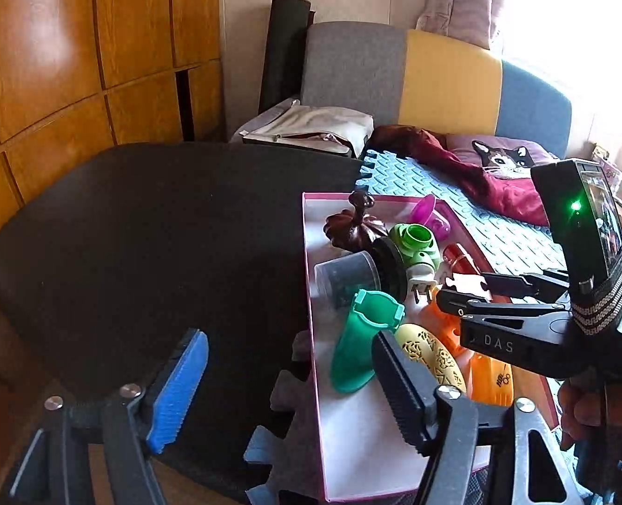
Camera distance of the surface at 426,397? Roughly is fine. 7 centimeters.
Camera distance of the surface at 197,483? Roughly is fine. 13 centimeters.
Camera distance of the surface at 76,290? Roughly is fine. 25 centimeters.
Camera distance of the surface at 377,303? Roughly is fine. 18 centimeters.
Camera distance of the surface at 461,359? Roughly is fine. 20 centimeters.
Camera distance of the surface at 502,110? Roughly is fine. 78 centimeters.
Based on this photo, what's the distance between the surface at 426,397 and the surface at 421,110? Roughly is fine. 104 centimeters.
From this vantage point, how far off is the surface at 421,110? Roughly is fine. 88 centimeters.
